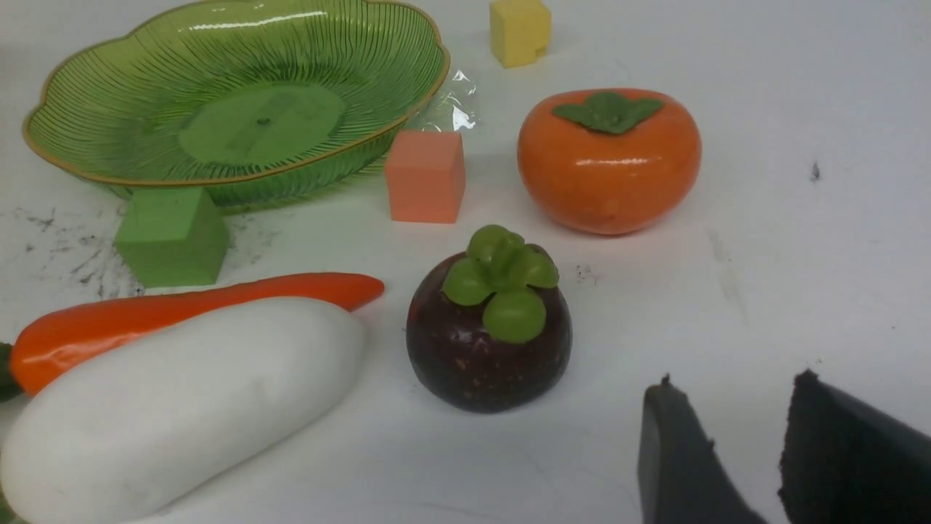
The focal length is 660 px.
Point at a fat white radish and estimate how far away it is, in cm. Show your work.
Position in the image: (182, 402)
Endpoints: (143, 338), (219, 473)
Apparent size = √((219 - 143)² + (473 - 338)²) = 155 px
True size ≈ 5.3 cm
Depth = focal length · true size / apparent size = 660 · 5.3 / 155 = 22.6 cm
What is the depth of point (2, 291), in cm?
32.3
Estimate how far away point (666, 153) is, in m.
0.293
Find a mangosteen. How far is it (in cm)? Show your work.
Position in the image: (489, 322)
Endpoints: (425, 387), (557, 271)
Apparent size = √((557 - 425)² + (387 - 271)²) = 176 px
True size ≈ 6.3 cm
Depth = focal length · true size / apparent size = 660 · 6.3 / 176 = 23.6 cm
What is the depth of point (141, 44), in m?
0.449
